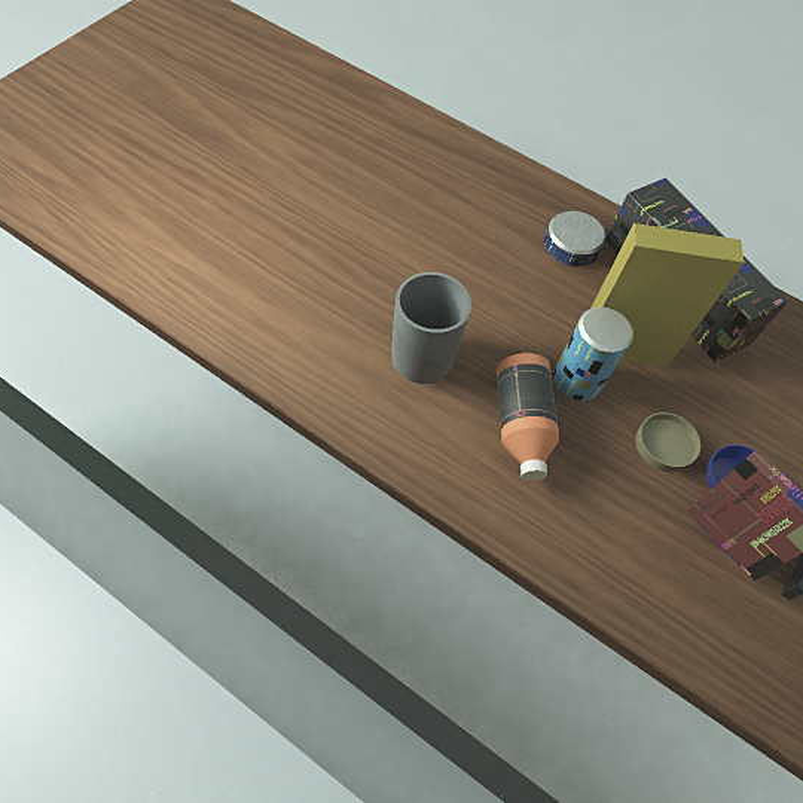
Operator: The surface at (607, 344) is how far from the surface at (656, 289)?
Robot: around 9.1 cm
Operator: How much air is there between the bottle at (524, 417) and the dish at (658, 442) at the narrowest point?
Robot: around 11.3 cm
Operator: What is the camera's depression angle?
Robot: around 59 degrees
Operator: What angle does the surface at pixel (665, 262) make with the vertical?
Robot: around 0 degrees
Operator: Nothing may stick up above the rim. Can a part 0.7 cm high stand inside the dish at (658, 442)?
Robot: yes
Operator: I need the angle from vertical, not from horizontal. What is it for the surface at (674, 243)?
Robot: around 89 degrees
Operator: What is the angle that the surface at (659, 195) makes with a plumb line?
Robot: around 90 degrees
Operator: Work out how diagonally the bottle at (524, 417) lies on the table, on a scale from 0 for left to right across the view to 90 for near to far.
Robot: around 90 degrees
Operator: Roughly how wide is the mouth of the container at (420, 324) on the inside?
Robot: around 8.2 cm
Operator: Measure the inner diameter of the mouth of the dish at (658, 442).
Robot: around 7.3 cm
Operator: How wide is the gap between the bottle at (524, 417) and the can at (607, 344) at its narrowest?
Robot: around 1.5 cm
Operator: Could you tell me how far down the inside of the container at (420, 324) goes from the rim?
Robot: around 11.5 cm
